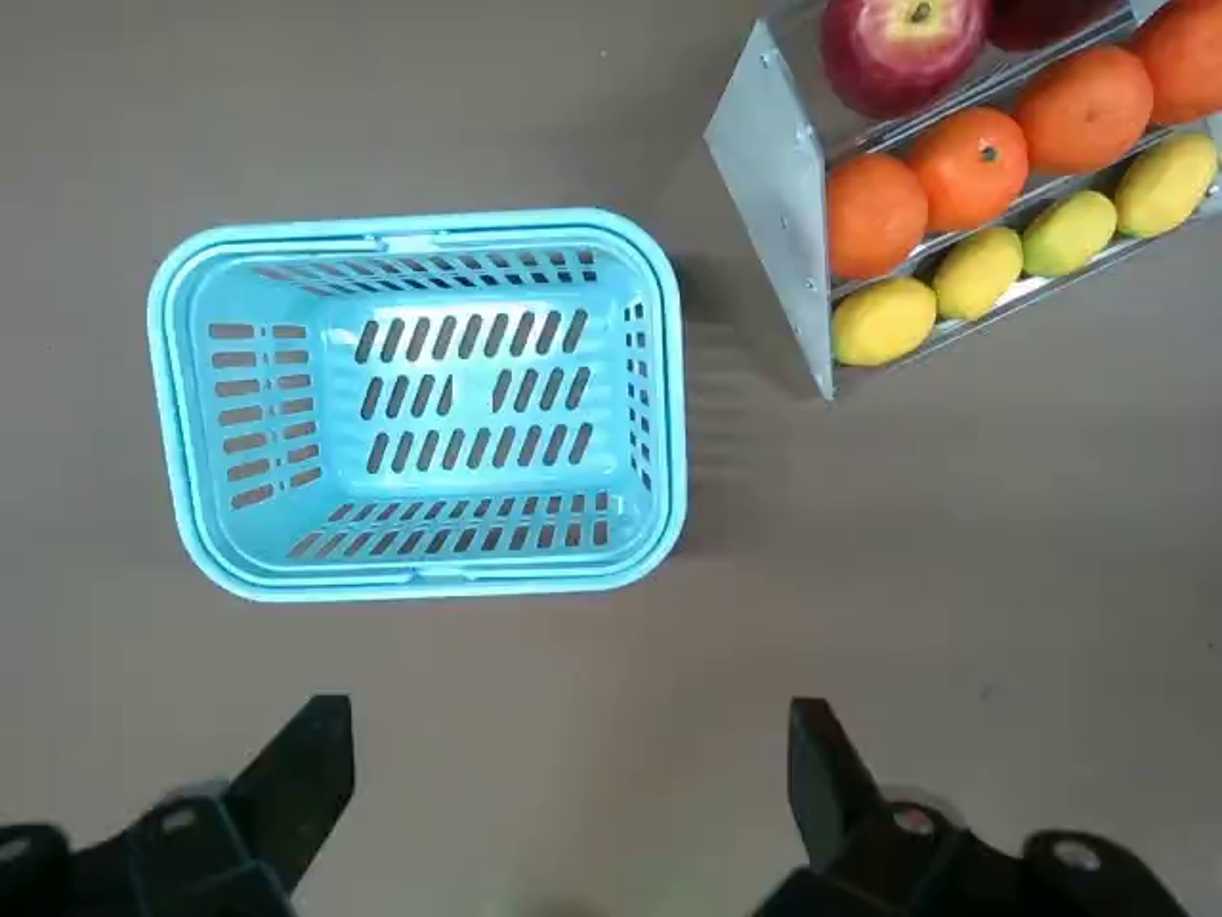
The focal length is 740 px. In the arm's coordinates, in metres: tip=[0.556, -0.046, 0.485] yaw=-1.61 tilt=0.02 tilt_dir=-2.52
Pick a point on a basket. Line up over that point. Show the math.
Basket: at (648, 383)
Where the gripper would land: (607, 447)
Error right in the picture ≈ 0.030 m
Error up in the picture ≈ 0.058 m
Picture right, in the arm's axes = (cos(yaw), sin(yaw)) = (cos(-1.61), sin(-1.61)) = (-0.039, -0.999)
Picture up, in the arm's axes = (-sin(yaw), cos(yaw)) = (0.999, -0.039)
Move = error right × picture right + error up × picture up = 0.030 × (-0.039, -0.999) + 0.058 × (0.999, -0.039) = (0.057, -0.032) m
Target = tip + move = (0.556, -0.046) + (0.057, -0.032) = (0.613, -0.078) m
Length of the move = √(0.057² + (-0.032)²) = 0.065 m
Lined up before moving (within 0.02 m)? 0.065 ≥ 0.02, so no
